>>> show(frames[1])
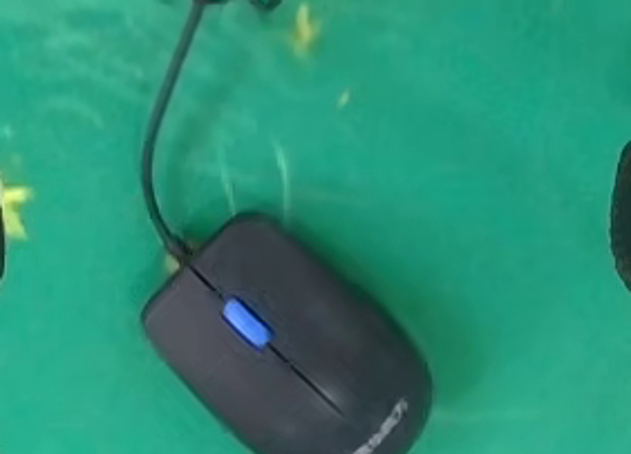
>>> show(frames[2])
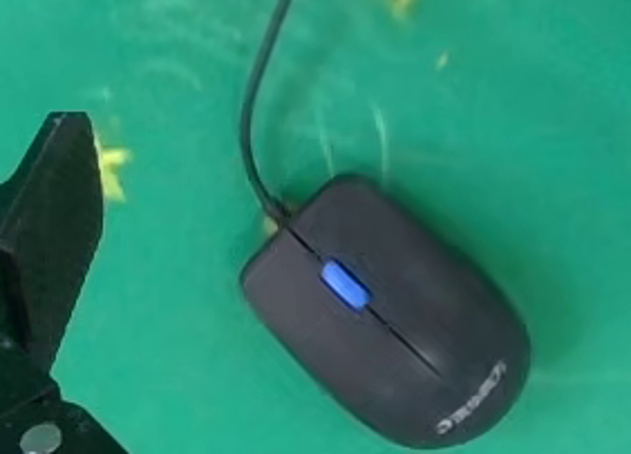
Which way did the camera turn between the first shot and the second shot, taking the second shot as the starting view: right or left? right
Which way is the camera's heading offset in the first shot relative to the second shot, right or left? right
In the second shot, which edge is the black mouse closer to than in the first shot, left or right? right
